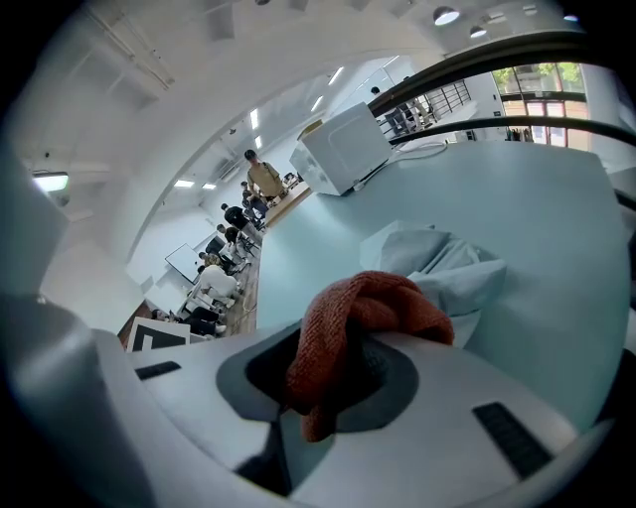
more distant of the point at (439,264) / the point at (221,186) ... The point at (221,186)
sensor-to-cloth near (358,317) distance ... 7.9 cm
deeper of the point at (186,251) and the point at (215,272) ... The point at (186,251)
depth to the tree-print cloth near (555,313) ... No tree-print cloth visible
